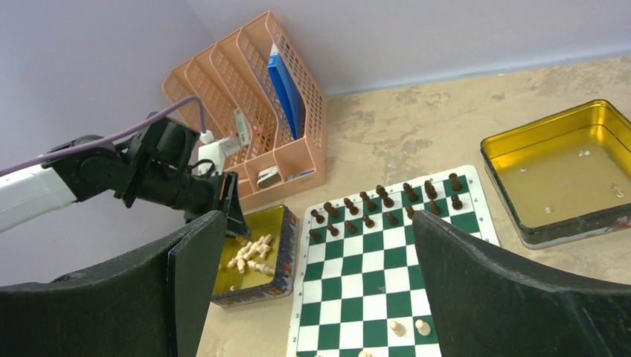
What depth would a depth sensor at the camera report for pixel column 443, row 201? Give it in mm. 527
In this picture, how far from the camera is pixel column 88, row 213? Give it in mm. 717
How far into the scene is pixel column 437, row 167, counting from the camera? Give it in mm. 578
